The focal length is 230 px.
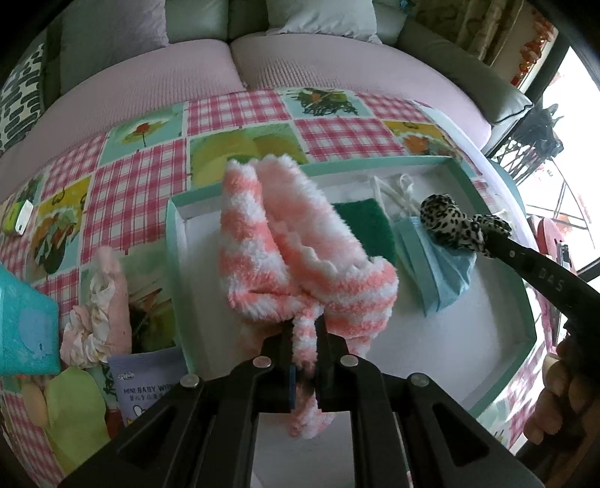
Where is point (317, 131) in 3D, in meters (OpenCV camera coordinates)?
(0.021, -0.145, 0.235)

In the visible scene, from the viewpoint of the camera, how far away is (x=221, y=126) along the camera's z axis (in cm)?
22.0

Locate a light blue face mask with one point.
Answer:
(435, 270)

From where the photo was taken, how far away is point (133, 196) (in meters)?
0.173

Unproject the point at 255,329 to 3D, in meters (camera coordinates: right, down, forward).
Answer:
(-0.019, 0.032, 0.098)

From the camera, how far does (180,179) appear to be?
7.33 inches

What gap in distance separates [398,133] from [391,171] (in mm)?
107

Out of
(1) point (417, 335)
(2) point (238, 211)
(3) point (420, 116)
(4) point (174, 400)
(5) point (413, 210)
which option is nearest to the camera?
(4) point (174, 400)

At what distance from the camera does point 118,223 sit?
0.161 metres

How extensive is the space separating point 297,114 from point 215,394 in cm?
28.8

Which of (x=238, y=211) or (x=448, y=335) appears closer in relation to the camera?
(x=238, y=211)

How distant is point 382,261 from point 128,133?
1.063 ft

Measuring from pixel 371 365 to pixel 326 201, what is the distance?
0.271 feet

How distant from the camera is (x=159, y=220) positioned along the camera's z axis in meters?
0.169

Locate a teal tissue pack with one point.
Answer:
[26, 326]

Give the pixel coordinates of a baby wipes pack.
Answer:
(149,390)

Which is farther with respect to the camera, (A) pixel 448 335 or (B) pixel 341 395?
(A) pixel 448 335

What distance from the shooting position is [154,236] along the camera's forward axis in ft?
0.535

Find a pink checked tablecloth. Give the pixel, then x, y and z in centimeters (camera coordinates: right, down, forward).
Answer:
(142, 187), at (-15.1, -6.9, 17.8)

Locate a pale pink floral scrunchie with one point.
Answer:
[93, 319]

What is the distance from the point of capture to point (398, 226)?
171 millimetres

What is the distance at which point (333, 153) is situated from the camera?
223 mm
